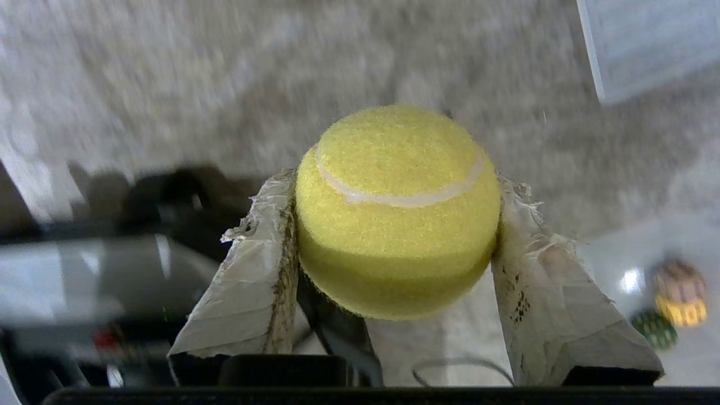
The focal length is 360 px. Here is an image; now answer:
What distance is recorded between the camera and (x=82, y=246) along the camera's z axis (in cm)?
35.4

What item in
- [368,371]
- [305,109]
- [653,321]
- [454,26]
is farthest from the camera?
[653,321]

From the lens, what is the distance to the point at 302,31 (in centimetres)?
49.8

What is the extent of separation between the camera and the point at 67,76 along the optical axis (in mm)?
541

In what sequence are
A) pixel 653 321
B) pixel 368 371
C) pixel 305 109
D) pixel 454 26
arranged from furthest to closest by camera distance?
pixel 653 321
pixel 305 109
pixel 454 26
pixel 368 371

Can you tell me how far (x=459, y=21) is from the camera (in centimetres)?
48.0

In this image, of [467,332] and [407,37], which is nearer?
[407,37]

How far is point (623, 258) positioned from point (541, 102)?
12.26 inches

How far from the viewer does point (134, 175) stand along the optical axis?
59.9cm

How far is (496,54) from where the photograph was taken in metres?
0.493

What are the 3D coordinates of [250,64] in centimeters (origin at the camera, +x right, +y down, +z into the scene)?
(-15.8, -20.5, 51.9)

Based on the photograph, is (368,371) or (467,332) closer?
(368,371)

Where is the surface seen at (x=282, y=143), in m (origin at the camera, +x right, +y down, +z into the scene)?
(-0.121, -0.099, 0.564)

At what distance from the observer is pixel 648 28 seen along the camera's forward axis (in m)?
0.470

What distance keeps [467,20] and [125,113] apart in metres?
0.523

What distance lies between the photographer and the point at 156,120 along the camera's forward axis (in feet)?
1.839

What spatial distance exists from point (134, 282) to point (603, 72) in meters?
0.636

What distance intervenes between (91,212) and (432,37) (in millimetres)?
635

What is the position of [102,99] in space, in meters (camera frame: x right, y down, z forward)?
(-0.394, -0.165, 0.551)

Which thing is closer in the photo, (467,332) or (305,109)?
(305,109)

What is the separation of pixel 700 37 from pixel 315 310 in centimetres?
60.3

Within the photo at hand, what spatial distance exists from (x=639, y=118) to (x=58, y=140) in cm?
88.9

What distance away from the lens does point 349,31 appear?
494 millimetres
